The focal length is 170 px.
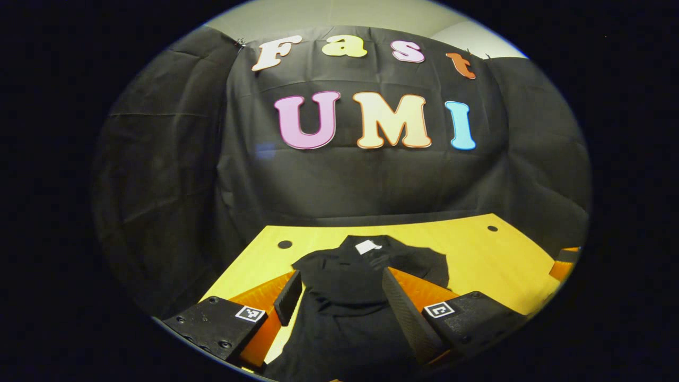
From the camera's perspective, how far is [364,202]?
766 millimetres

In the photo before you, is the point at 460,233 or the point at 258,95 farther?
the point at 258,95

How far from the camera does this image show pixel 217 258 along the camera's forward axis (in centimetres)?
60.9

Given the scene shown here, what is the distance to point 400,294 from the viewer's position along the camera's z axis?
0.09m

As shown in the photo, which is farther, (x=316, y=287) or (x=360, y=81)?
(x=360, y=81)

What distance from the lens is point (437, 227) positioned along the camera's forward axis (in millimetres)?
554

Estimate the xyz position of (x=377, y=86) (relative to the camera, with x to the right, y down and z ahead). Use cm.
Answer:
(17.1, -54.0, 59.3)

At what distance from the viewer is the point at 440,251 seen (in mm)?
418

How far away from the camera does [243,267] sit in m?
0.38

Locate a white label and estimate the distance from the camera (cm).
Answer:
(367, 246), 45.7 cm

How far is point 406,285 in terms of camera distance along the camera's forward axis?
0.334ft

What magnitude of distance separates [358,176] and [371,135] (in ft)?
0.70

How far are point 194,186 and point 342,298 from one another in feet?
2.36

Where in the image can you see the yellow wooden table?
(477, 254)

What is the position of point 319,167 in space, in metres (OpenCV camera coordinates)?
(-0.090, -0.129, 0.735)

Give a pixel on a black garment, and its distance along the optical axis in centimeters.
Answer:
(349,280), 32.9 centimeters

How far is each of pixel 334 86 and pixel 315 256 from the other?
2.504ft

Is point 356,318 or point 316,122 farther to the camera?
point 316,122

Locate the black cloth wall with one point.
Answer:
(371, 180)

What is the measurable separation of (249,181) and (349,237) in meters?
0.63

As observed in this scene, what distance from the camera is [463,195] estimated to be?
71.6 cm
